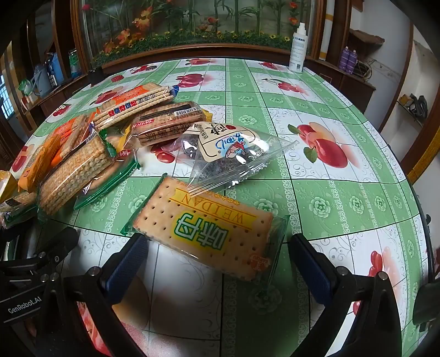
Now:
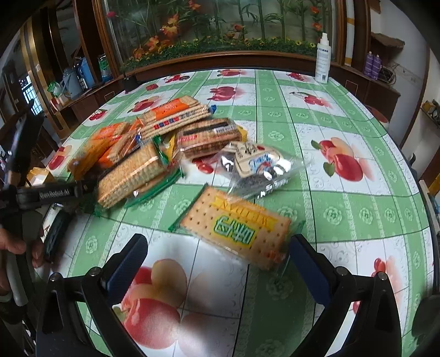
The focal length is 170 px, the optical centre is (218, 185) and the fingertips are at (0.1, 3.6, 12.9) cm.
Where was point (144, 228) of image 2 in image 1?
[97, 232]
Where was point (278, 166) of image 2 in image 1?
[253, 147]
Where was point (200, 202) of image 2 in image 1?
[157, 197]
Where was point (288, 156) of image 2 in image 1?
[265, 136]
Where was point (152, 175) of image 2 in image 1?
[100, 169]
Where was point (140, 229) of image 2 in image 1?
[93, 233]
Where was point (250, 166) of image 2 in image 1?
[218, 148]
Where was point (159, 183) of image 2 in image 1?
[111, 178]
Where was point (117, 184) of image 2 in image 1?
[60, 184]
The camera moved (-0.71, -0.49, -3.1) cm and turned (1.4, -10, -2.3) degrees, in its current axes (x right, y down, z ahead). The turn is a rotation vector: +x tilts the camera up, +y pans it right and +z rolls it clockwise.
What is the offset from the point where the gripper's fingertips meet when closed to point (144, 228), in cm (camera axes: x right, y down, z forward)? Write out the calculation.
In image 1: (97, 232)
Lens distortion: too large to triangulate
Depth ≈ 15.7 cm
Right of the camera ≈ -7.4 cm
Down from the camera ≈ 4.3 cm
Offset = (right, down, depth) − fingertips = (-7.4, 4.3, 15.7) − (0.1, 3.6, 12.9) = (-7.5, 0.7, 2.8) cm
Between the fingers? no
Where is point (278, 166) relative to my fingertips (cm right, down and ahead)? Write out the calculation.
In image 1: (253, 147)
Lens distortion: small
Without the rotation = (253, 147) rotated by (-1.4, 10, 2.3) degrees = (287, 152)
Shift in y = 152 − 166 = -14 px
Pixels from centre = 152 − 185 = -33 px
Depth = (focal length × move down − pixels from centre × move ahead) / shift = (170 × (-0.49) − (-33) × (-3.1)) / (-14) = (-83.3 − 102.3) / (-14) = -185.6 / (-14) = 13.3 cm
Right of the camera ≈ 4.9 cm
Down from the camera ≈ -1.6 cm
Offset = (right, down, depth) − fingertips = (4.9, -1.6, 13.3) − (0.1, 3.6, 12.9) = (4.8, -5.2, 0.4) cm
Between the fingers? no
